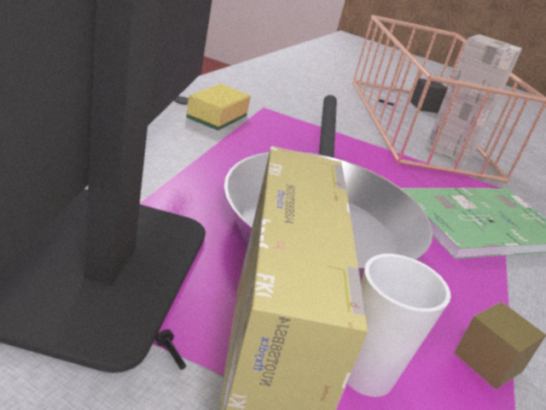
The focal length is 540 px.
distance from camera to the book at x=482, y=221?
28.2 inches
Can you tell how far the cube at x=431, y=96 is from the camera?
43.6 inches
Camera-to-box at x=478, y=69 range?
33.6 inches
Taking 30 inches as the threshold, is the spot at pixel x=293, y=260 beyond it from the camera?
No
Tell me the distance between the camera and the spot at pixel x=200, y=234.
22.3 inches
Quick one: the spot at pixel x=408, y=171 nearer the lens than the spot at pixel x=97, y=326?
No
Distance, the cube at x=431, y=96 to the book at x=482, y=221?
18.2 inches
